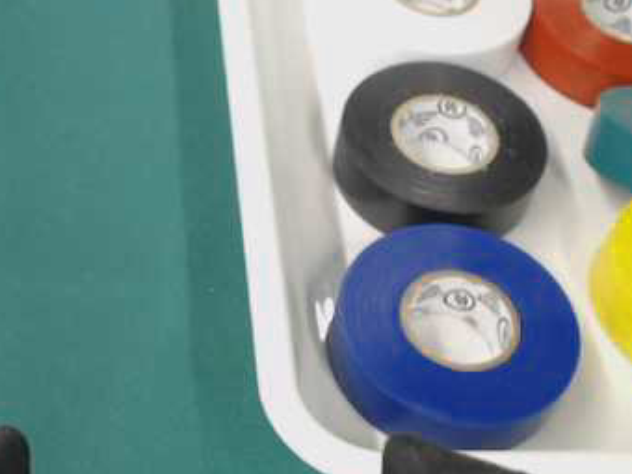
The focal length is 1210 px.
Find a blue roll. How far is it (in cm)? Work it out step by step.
Position in the image: (452, 341)
Edge pixels: (338, 308), (576, 366)
Apparent size = √((576 - 338)² + (366 - 308)²) = 245 px
True size ≈ 7.4 cm
Distance = focal length × true size / apparent size = 1210 × 7.4 / 245 = 36.5 cm
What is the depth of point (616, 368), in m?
0.388
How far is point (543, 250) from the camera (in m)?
0.411
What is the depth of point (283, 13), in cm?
45.9
